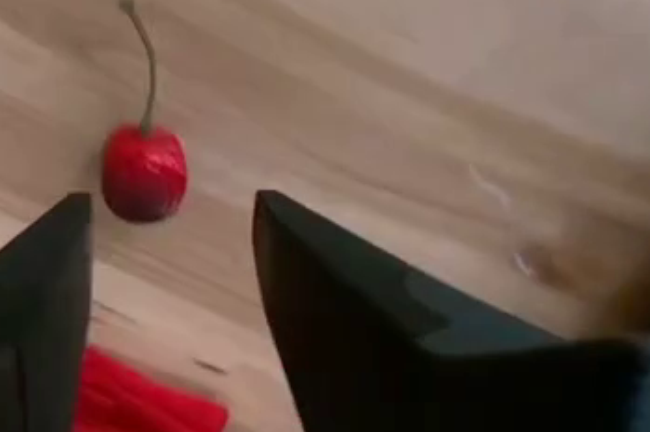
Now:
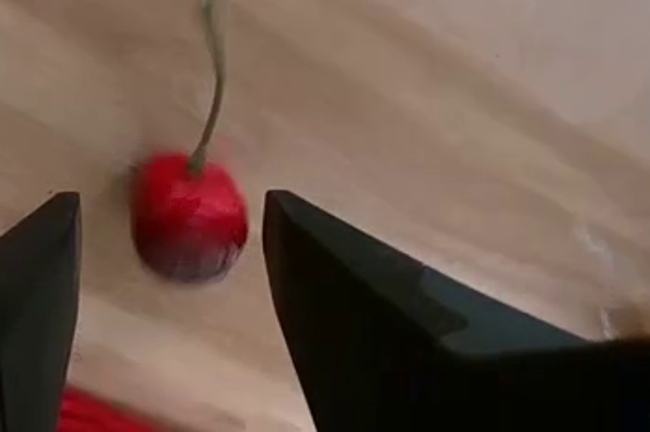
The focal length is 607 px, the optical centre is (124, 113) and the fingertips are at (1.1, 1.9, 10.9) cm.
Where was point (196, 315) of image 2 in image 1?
[161, 258]
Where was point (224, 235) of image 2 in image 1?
[171, 183]
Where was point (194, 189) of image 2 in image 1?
[145, 148]
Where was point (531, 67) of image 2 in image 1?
[398, 42]
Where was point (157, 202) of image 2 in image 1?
[118, 161]
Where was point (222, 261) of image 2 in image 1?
[169, 204]
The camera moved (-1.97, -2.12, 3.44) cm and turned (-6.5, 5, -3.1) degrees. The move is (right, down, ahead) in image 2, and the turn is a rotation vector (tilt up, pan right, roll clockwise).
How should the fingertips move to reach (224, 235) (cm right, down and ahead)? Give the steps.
Same point in image 1: (171, 183)
Lens distortion: small
With the camera's turn undone = (171, 183) rotated by (6.5, -5, 3.1) degrees = (116, 115)
Disparity in y = 115 - 235 = -120 px
Pixels from centre = 115 - 113 = 2 px
Depth = (focal length × move down - pixels from centre × move ahead) / disparity = (607 × (-2.12) - 2 × 3.44) / (-120) = (-1286.84 - 6.88) / (-120) = -1293.72 / (-120) = 10.8 cm
Right of the camera = (x - centre x) × depth / focal length = (224 - 124) × 10.8 / 607 = 1.8 cm
Down from the camera = (y - centre y) × depth / focal length = (235 - 113) × 10.8 / 607 = 2.2 cm
Offset = (right, down, depth) - fingertips = (1.8, 2.2, 10.8) - (1.1, 1.9, 10.9) = (0.7, 0.3, -0.1) cm
Between the fingers? yes
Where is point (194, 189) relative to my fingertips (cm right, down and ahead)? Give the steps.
Same point in image 1: (145, 148)
Lens distortion: small
With the camera's turn undone = (145, 148) rotated by (6.5, -5, 3.1) degrees = (92, 79)
Disparity in y = 79 - 189 = -110 px
Pixels from centre = 79 - 113 = -34 px
Depth = (focal length × move down - pixels from centre × move ahead) / disparity = (607 × (-2.12) - (-34) × 3.44) / (-110) = (-1286.84 - (-116.96)) / (-110) = -1169.88 / (-110) = 10.6 cm
Right of the camera = (x - centre x) × depth / focal length = (194 - 124) × 10.6 / 607 = 1.2 cm
Down from the camera = (y - centre y) × depth / focal length = (189 - 113) × 10.6 / 607 = 1.3 cm
Offset = (right, down, depth) - fingertips = (1.2, 1.3, 10.6) - (1.1, 1.9, 10.9) = (0.1, -0.6, -0.3) cm
Between the fingers? yes
